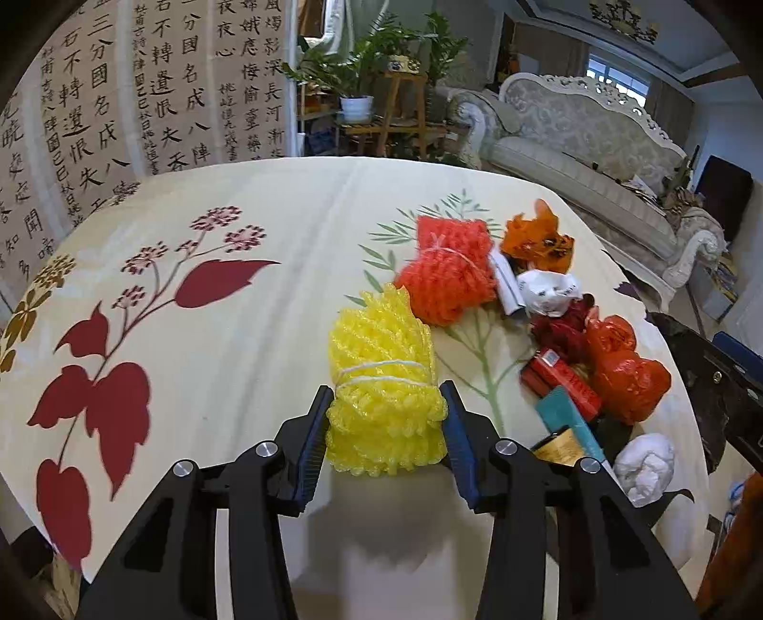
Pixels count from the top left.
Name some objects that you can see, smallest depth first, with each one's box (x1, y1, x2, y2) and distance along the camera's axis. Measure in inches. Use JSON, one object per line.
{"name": "crumpled red plastic bag", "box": [586, 315, 637, 363], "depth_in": 5.6}
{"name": "dark red plastic bag", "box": [532, 315, 588, 363], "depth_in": 5.7}
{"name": "crumpled red plastic bag", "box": [531, 294, 595, 364], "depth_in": 5.8}
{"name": "red foam net bundle", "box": [394, 216, 496, 326], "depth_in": 6.0}
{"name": "crumpled white plastic bag", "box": [516, 269, 582, 318], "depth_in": 6.5}
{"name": "crumpled orange plastic bag", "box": [501, 199, 574, 273], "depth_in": 7.6}
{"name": "wooden stool", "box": [340, 71, 446, 160], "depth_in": 44.4}

